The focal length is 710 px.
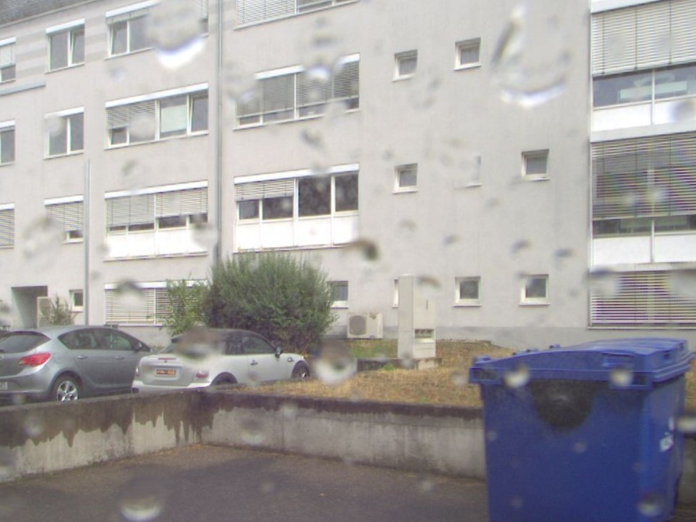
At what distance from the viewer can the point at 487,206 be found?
19.6 metres

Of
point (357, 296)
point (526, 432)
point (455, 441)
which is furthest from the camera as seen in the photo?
point (357, 296)

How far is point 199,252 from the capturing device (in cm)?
2302

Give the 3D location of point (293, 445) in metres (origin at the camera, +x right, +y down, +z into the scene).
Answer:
(-0.61, 1.97, 7.83)

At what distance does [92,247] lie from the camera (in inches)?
964

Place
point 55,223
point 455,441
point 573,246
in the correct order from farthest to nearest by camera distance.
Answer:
1. point 55,223
2. point 573,246
3. point 455,441

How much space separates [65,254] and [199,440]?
18.7 m

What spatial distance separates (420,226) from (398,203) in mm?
904

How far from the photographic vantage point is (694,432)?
6.12 metres

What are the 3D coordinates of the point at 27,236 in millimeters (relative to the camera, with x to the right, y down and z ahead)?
(-12043, -926, 25715)

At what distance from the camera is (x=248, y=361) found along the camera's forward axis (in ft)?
37.8

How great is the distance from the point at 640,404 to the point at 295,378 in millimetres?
7392

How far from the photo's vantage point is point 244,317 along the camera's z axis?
53.8 feet

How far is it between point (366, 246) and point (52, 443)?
14753mm

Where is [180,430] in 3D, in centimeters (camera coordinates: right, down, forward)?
(-197, 192, 813)

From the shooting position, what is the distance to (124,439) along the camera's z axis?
24.1 feet

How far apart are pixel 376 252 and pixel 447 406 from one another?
13.4 meters

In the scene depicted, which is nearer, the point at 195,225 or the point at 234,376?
the point at 234,376

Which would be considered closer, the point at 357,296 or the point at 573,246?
the point at 573,246

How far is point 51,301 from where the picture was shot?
24347mm

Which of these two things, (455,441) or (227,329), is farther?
(227,329)

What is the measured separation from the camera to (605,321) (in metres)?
18.4

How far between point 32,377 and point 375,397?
6.14 meters
